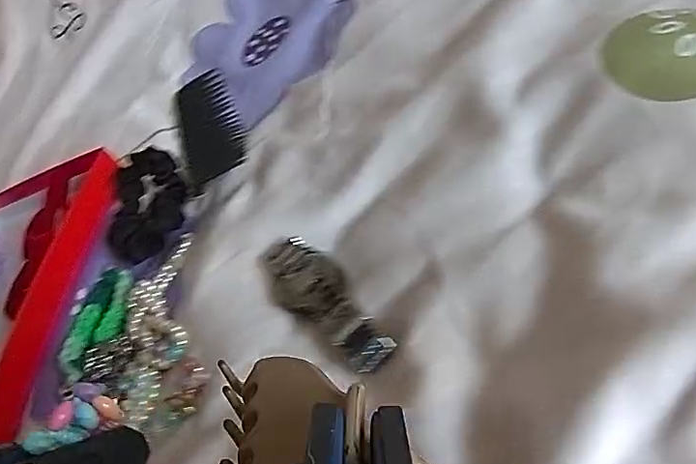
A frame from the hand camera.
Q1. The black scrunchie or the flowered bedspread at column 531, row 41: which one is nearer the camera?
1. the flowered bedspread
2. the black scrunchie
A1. 1

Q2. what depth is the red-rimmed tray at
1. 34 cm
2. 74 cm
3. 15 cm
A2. 1

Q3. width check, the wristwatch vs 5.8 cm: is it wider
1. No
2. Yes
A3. 1

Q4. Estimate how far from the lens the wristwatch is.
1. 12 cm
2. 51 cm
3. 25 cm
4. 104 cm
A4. 3

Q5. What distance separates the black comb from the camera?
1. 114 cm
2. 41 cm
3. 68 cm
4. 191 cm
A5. 2

